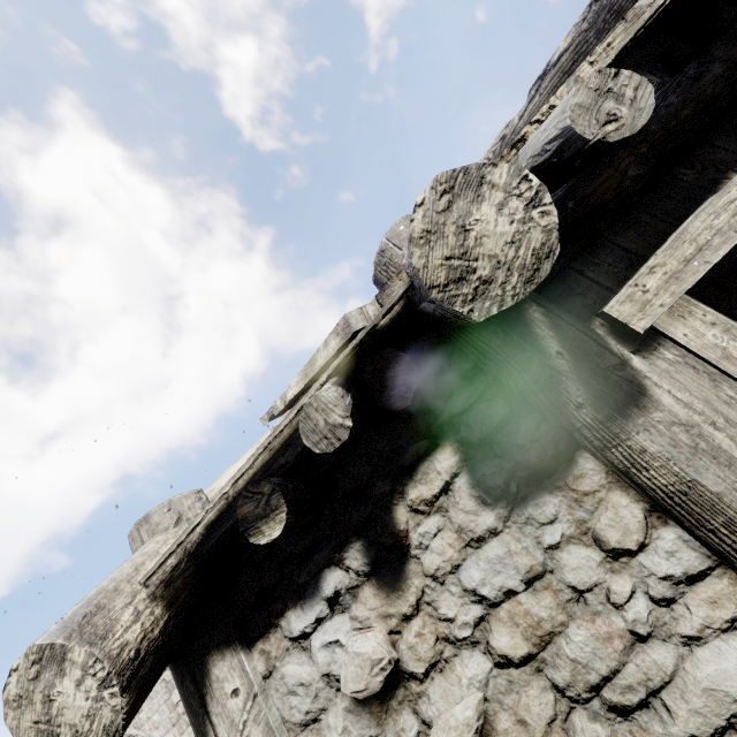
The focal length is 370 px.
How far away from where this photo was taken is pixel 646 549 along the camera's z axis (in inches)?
61.8

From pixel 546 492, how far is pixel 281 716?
5.93ft

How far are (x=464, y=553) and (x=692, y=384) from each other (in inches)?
54.2

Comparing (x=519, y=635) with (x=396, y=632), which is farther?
(x=396, y=632)

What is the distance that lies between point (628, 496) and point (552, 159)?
57.2 inches

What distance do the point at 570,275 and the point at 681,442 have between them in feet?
3.48

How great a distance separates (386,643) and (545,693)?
2.31 ft

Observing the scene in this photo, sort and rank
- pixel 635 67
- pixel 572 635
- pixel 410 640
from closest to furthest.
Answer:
pixel 572 635, pixel 410 640, pixel 635 67

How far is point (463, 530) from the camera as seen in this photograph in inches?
73.3

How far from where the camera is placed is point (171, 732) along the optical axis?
13.7m

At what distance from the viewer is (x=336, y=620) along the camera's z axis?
197cm

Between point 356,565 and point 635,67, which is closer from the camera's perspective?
point 356,565

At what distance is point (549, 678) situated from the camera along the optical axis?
1585 mm

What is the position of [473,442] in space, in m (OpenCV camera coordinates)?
(0.56, 0.39, 1.94)

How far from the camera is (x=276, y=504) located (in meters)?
1.86

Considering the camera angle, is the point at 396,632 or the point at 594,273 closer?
the point at 396,632

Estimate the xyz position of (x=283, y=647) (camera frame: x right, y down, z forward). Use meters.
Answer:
(-0.47, 1.53, 2.03)

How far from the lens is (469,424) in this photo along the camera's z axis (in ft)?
6.48

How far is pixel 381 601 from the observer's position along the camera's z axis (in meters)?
1.92

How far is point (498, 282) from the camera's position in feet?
4.49

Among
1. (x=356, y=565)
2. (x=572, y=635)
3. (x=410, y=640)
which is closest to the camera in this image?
(x=572, y=635)

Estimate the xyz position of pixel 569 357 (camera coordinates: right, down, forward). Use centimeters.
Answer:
(94, -5, 172)

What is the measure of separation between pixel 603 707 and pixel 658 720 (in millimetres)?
180
